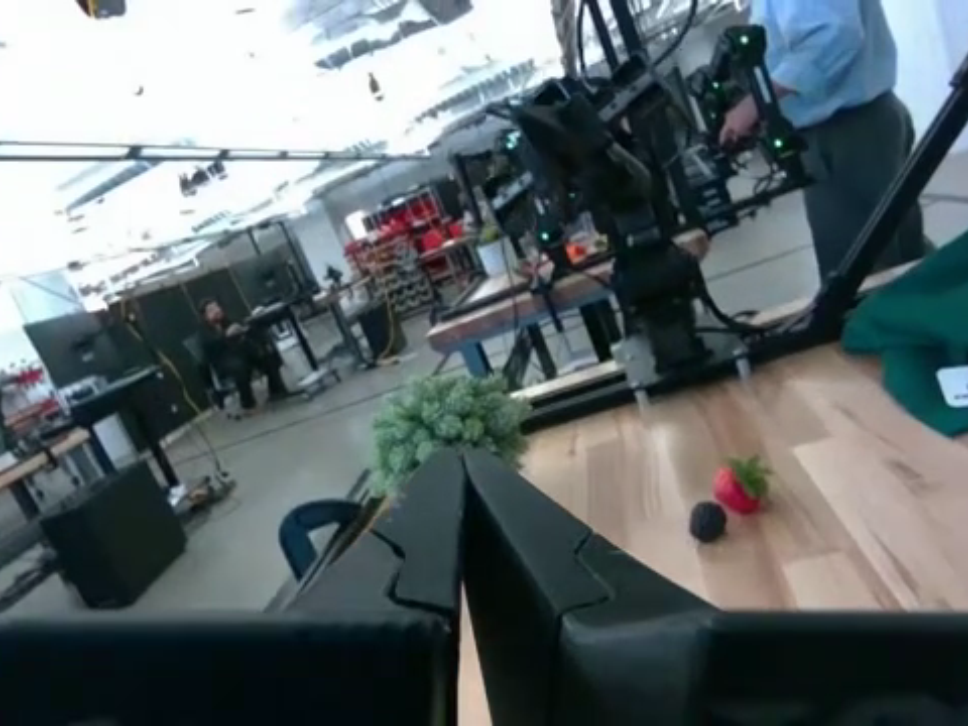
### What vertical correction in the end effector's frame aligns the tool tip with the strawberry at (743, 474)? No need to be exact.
17 cm down

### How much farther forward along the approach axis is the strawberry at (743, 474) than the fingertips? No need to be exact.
30 cm

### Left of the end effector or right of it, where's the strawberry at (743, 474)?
Right

